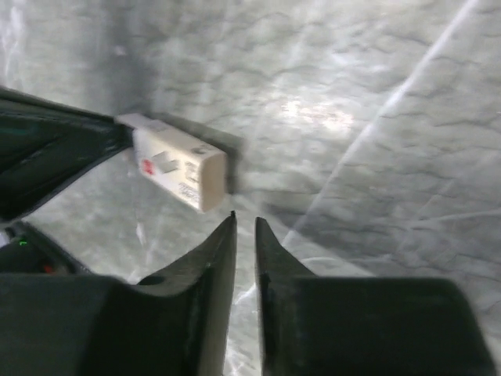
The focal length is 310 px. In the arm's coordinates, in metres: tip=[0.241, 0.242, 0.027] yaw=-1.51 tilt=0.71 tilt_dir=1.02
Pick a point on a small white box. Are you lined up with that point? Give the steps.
Small white box: at (185, 164)
Going straight down, the gripper lands at: (263, 210)
Error right in the image ≈ -0.030 m
Error up in the image ≈ 0.026 m
Image right, in the arm's axes = (cos(yaw), sin(yaw)) = (cos(-1.51), sin(-1.51)) = (0.061, -0.998)
Image up, in the arm's axes = (-sin(yaw), cos(yaw)) = (0.998, 0.061)
Move = error right × image right + error up × image up = -0.030 × (0.061, -0.998) + 0.026 × (0.998, 0.061) = (0.024, 0.032) m
Target = tip + move = (0.241, 0.242) + (0.024, 0.032) = (0.265, 0.274) m
Distance to move = √(0.024² + 0.032²) = 0.040 m
Lined up (within 0.02 m)? 0.040 ≥ 0.02, so no
